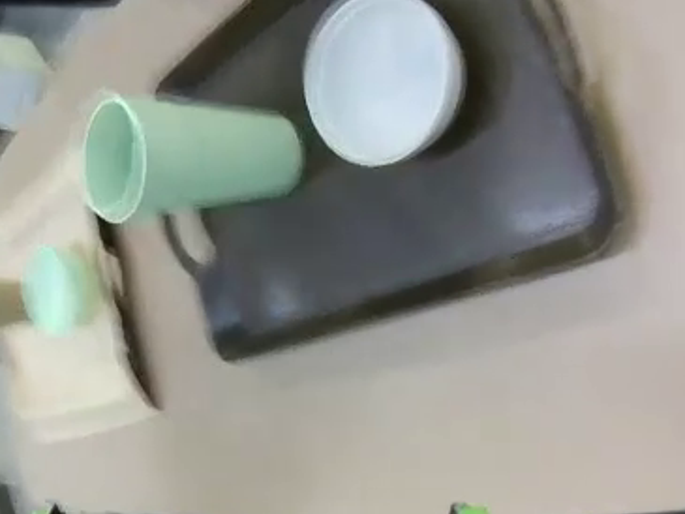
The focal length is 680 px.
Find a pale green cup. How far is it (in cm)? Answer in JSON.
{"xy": [158, 154], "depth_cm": 43.0}
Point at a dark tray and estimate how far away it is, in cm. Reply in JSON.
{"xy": [509, 201], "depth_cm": 41.0}
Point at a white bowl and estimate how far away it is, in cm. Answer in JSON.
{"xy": [383, 70], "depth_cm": 45.0}
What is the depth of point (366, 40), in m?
0.438
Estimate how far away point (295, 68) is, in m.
0.526
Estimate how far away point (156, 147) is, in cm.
42.9
